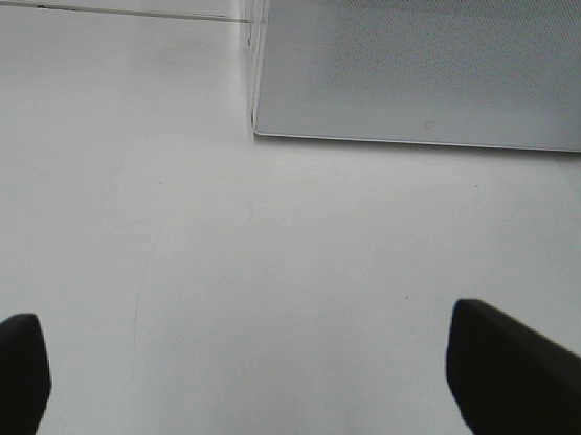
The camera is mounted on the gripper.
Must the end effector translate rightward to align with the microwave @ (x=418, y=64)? yes
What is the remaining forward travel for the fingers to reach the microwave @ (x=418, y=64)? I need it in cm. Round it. 39 centimeters
